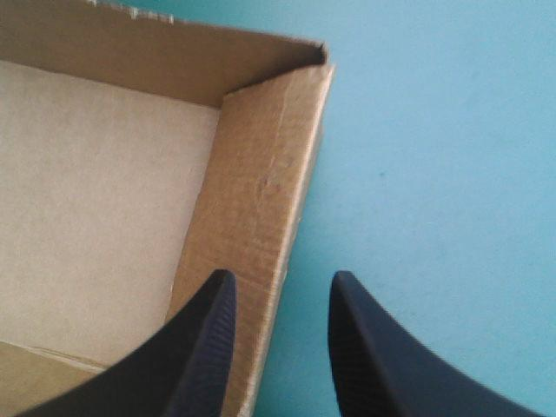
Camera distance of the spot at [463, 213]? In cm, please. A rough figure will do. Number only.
27

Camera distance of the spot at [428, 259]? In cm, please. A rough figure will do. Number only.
27

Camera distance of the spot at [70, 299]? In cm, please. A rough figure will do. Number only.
27

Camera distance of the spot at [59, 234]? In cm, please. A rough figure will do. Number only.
27

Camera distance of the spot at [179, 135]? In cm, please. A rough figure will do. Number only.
28

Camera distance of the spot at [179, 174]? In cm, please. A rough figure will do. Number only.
28

